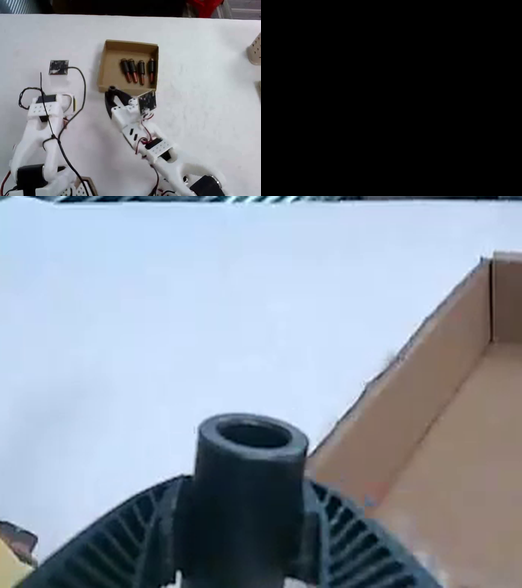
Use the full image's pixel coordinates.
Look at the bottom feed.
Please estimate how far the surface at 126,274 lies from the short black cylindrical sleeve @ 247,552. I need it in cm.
36.1
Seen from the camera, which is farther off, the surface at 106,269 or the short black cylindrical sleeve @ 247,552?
surface at 106,269
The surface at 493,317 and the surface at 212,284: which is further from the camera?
surface at 212,284
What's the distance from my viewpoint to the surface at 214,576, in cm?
11.7
